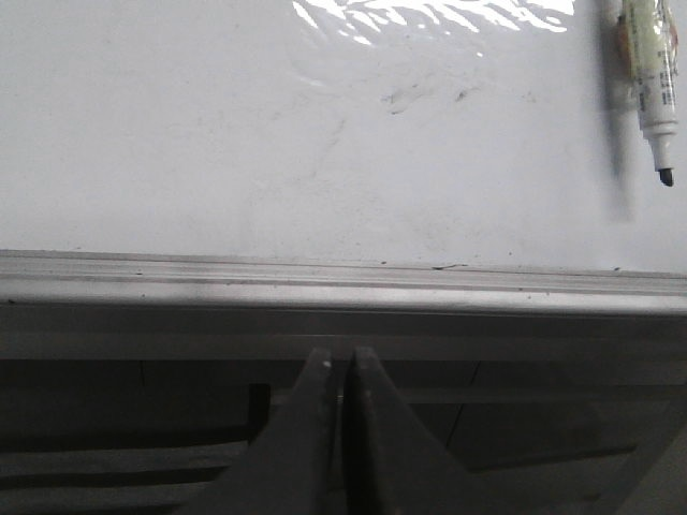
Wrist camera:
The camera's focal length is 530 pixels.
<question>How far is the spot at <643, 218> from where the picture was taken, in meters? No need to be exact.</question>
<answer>About 0.24m.</answer>
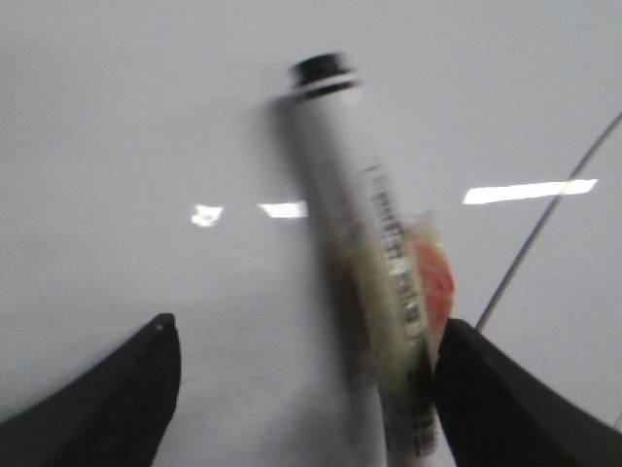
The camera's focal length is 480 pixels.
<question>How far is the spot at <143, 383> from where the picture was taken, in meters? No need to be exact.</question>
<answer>About 0.09m.</answer>
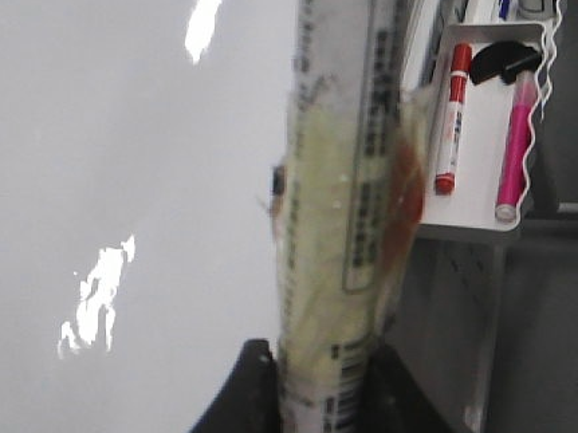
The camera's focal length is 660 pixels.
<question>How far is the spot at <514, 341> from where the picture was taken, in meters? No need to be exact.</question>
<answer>About 1.14m.</answer>
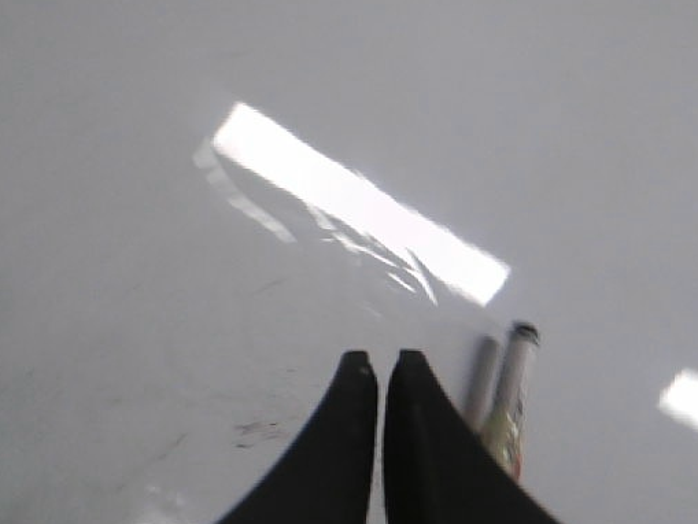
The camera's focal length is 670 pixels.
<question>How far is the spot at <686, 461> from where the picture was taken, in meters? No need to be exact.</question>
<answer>About 0.40m.</answer>
